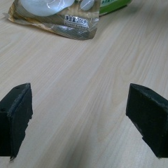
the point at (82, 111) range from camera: 15.7 centimetres.
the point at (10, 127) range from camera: 6.5 centimetres.
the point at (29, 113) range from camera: 9.2 centimetres.
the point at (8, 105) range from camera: 6.9 centimetres.
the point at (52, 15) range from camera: 21.6 centimetres.
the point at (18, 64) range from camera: 18.0 centimetres.
